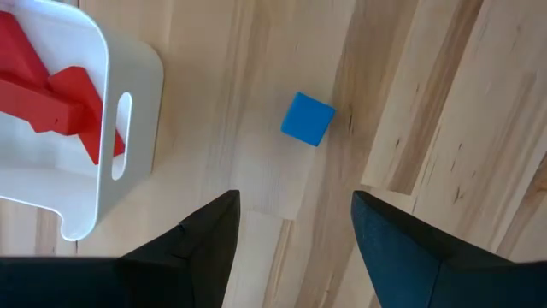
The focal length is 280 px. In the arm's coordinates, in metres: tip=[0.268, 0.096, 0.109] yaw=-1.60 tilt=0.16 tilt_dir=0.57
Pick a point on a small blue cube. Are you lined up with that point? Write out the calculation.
Small blue cube: pixel (310, 115)
Going straight down, the gripper lands at: (302, 147)
Error right in the picture: about 0.005 m
Error up in the picture: about 0.029 m
Picture right, in the arm's axes = (cos(yaw), sin(yaw)) = (cos(-1.60), sin(-1.60)) = (-0.029, -1.000)
Picture up, in the arm's axes = (-sin(yaw), cos(yaw)) = (1.000, -0.029)
Move = error right * picture right + error up * picture up = 0.005 * (-0.029, -1.000) + 0.029 * (1.000, -0.029) = (0.029, -0.006) m
New position = tip + move = (0.268, 0.096) + (0.029, -0.006) = (0.297, 0.090) m
Length of the move = sqrt(0.029^2 + (-0.006)^2) = 0.030 m
Lined up (within 0.02 m)? 0.030 >= 0.02, so no
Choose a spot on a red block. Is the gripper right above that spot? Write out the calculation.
Red block: pixel (71, 84)
Going straight down, the gripper lands at: (302, 147)
Error right in the picture: about -0.182 m
Error up in the picture: about 0.052 m
Picture right, in the arm's axes = (cos(yaw), sin(yaw)) = (cos(-1.60), sin(-1.60)) = (-0.029, -1.000)
Picture up, in the arm's axes = (-sin(yaw), cos(yaw)) = (1.000, -0.029)
Move = error right * picture right + error up * picture up = -0.182 * (-0.029, -1.000) + 0.052 * (1.000, -0.029) = (0.057, 0.180) m
New position = tip + move = (0.268, 0.096) + (0.057, 0.180) = (0.325, 0.276) m
Length of the move = sqrt(0.057^2 + 0.180^2) = 0.189 m
Lined up (within 0.02 m)? 0.189 >= 0.02, so no
